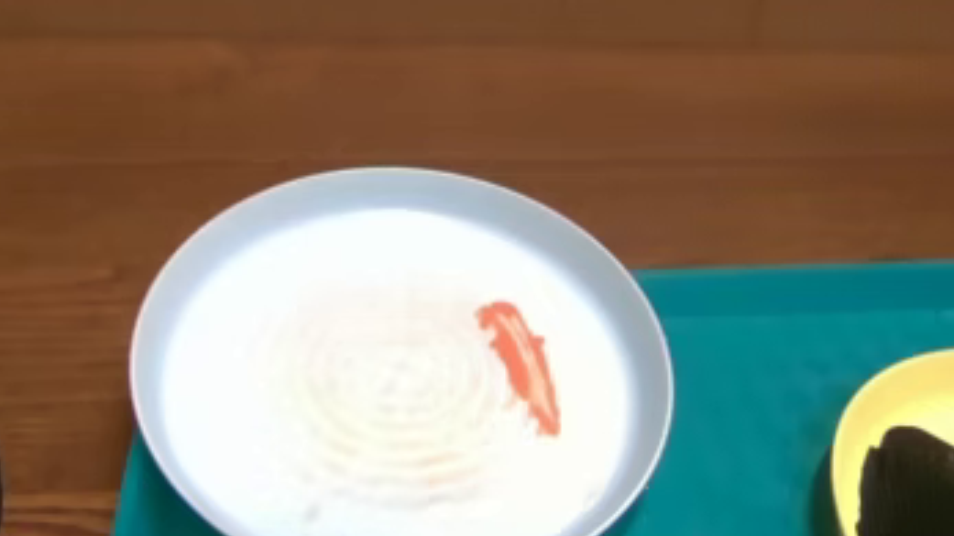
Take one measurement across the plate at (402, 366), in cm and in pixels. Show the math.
True size ≈ 17.9 cm
Edges: (130, 380), (669, 380)
Apparent size = 669 - 130 = 539 px
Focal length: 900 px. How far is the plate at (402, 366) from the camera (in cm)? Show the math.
Distance from the camera = focal length * true size / apparent size = 900 * 17.9 / 539 = 29.9 cm
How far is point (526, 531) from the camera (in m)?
0.272
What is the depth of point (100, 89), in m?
0.529
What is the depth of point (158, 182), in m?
0.446
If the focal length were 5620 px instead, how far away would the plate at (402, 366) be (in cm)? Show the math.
Distance from the camera = focal length * true size / apparent size = 5620 * 17.9 / 539 = 186.6 cm
